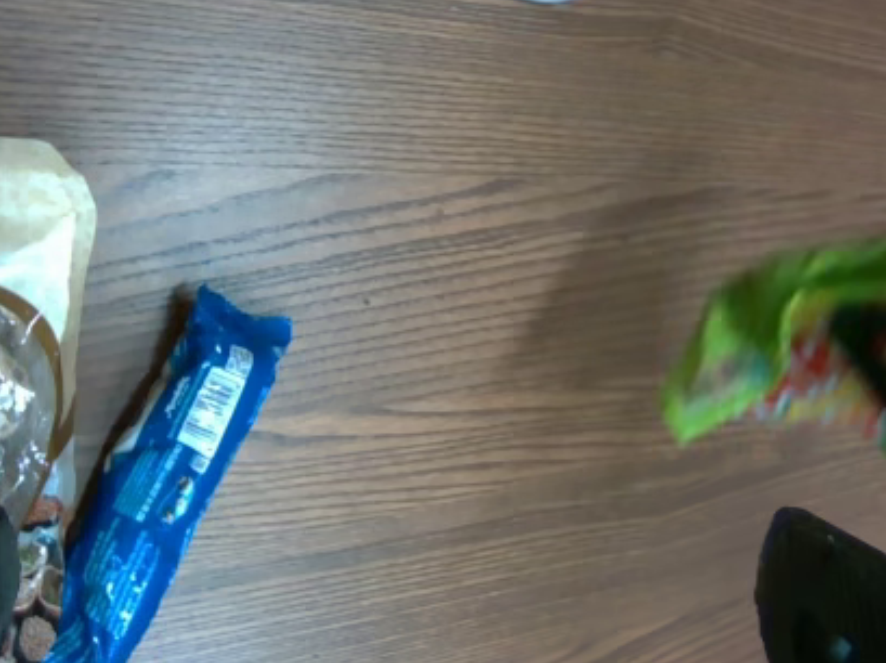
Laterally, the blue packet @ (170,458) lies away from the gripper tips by 8.5 cm to the left.
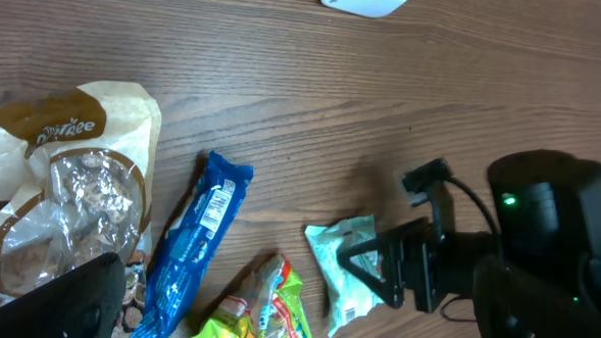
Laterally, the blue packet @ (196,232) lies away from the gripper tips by 8.7 cm to the left.
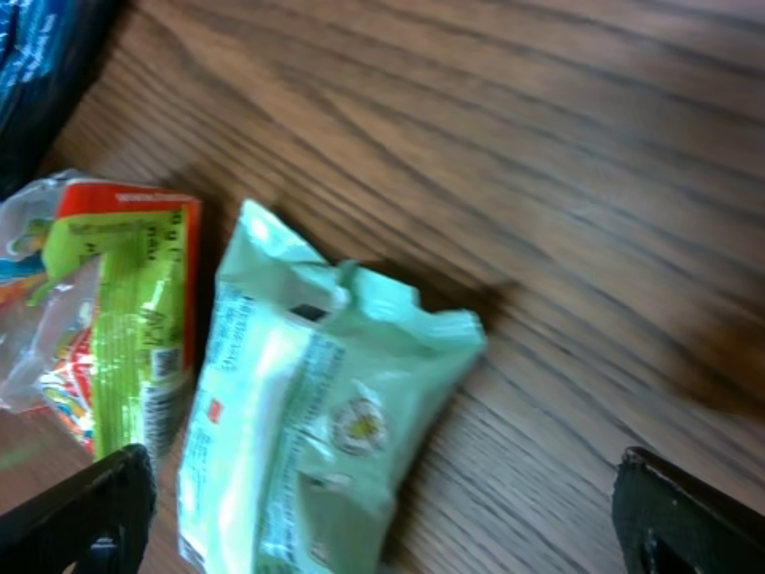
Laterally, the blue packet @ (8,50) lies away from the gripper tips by 12.0 cm to the left.
